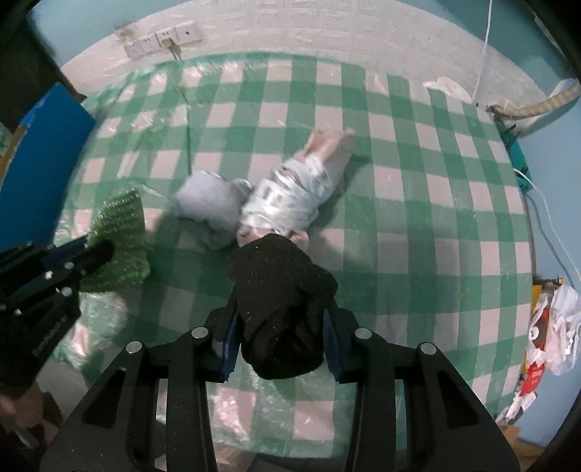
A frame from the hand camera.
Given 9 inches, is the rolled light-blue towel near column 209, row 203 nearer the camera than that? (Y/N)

Y

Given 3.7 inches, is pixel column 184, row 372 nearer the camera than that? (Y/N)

Y

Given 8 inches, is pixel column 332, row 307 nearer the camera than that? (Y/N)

Y

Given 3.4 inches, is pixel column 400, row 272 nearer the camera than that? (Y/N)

N

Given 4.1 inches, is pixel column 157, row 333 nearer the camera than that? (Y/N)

N

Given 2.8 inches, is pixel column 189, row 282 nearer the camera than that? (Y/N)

N

